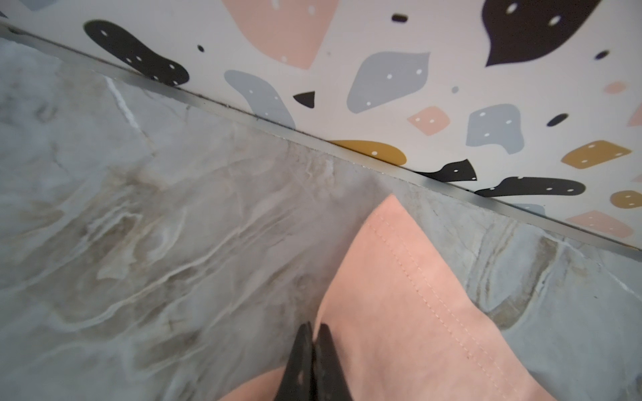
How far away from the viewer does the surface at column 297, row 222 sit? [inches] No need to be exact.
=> 4 inches
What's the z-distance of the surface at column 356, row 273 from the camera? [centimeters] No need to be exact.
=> 11 centimeters
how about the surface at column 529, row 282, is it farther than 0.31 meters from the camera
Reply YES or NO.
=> NO
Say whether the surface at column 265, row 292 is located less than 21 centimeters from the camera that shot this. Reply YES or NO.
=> YES
